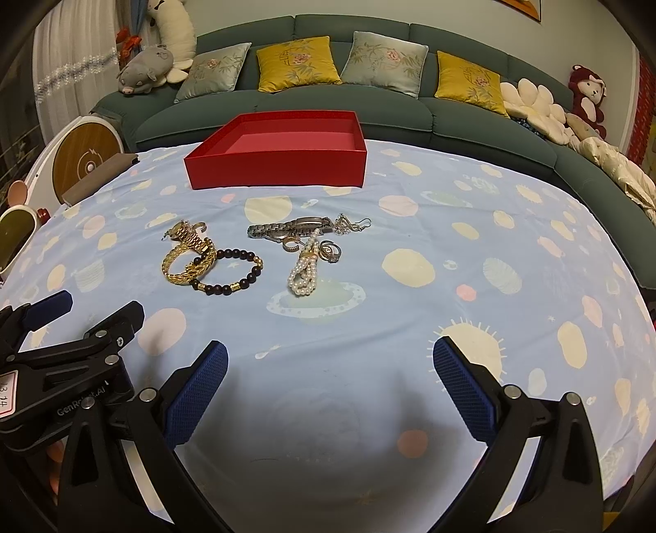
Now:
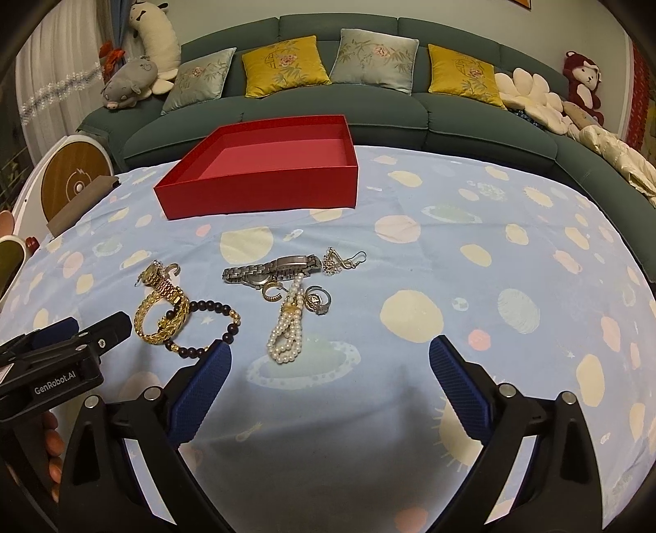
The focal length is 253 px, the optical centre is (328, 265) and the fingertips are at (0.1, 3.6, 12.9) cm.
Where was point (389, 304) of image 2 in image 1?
[390, 257]
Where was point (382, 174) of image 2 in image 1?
[387, 163]
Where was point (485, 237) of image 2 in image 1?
[474, 218]
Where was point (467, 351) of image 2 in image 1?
[456, 300]
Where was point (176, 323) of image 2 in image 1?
[203, 265]
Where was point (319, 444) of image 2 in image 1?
[329, 364]
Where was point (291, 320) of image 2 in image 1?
[308, 263]
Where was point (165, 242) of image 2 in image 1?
[191, 206]
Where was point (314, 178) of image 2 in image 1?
[329, 159]
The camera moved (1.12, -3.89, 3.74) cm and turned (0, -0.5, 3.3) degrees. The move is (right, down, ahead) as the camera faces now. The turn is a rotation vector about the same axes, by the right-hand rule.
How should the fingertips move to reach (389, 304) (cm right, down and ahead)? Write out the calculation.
In image 1: (390, 257)
Lens distortion: small
Corrected for the turn = (390, 257) rotated by (0, 0.5, -3.3) degrees = (392, 253)
Parallax in y = 253 - 304 = -51 px
Pixels from centre = 253 - 265 = -12 px
Depth = (focal length × move down - pixels from centre × move ahead) / parallax = (253 × (-3.89) - (-12) × 3.74) / (-51) = (-984.17 - (-44.88)) / (-51) = -939.29 / (-51) = 18.4 cm
Right of the camera ≈ 4.6 cm
Down from the camera ≈ 2.8 cm
Offset = (right, down, depth) - fingertips = (4.6, 2.8, 18.4) - (0.1, 3.6, 12.9) = (4.5, -0.8, 5.5) cm
Is that point where the fingertips would close? no
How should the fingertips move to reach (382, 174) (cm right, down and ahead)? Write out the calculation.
In image 1: (387, 163)
Lens distortion: too large to triangulate
Depth ≈ 32.8 cm
Right of the camera ≈ 7.5 cm
Down from the camera ≈ -12.6 cm
Offset = (right, down, depth) - fingertips = (7.5, -12.6, 32.8) - (0.1, 3.6, 12.9) = (7.4, -16.2, 19.9) cm
Is that point where the fingertips would close? no
